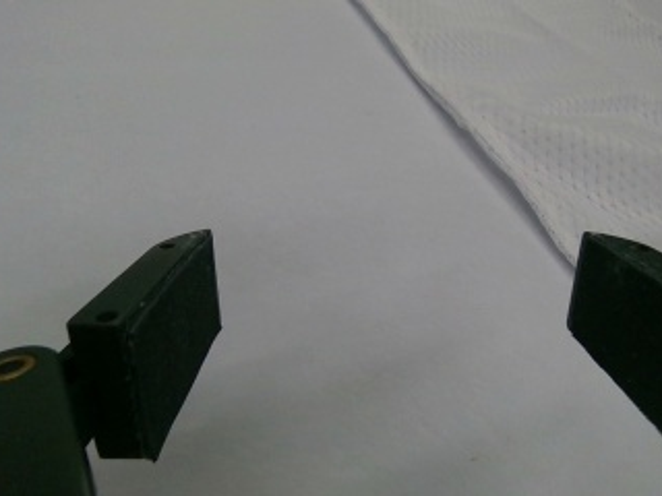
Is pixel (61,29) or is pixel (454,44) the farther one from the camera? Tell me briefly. Pixel (454,44) lies farther out.
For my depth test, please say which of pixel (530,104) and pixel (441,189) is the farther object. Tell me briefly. Pixel (530,104).
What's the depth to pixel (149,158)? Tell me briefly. Around 18.4cm.
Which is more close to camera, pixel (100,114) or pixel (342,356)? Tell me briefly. Pixel (342,356) is nearer the lens.
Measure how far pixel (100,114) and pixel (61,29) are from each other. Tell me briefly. Just about 7.5cm.
